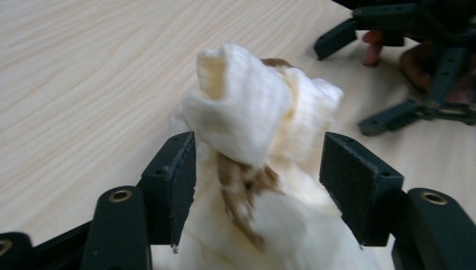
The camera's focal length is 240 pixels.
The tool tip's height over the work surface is 0.054 m.
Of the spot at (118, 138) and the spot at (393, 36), the spot at (118, 138) is lower.
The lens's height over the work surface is 0.150 m.
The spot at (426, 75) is 0.024 m above the work surface.
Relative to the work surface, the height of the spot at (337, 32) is 0.030 m.
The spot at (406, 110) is 0.038 m above the work surface.
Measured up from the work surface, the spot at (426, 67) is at 0.026 m.
